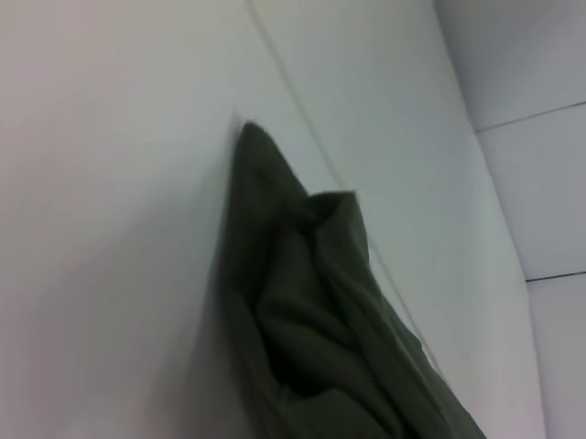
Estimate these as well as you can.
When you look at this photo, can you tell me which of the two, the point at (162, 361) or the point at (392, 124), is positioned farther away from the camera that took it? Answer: The point at (392, 124).
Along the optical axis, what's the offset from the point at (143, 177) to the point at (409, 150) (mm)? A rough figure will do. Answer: 342 mm.
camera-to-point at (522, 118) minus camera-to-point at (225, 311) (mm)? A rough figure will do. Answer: 705 mm.
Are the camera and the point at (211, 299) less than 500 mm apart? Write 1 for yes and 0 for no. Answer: 1
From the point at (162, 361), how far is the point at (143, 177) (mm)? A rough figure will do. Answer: 63 mm.
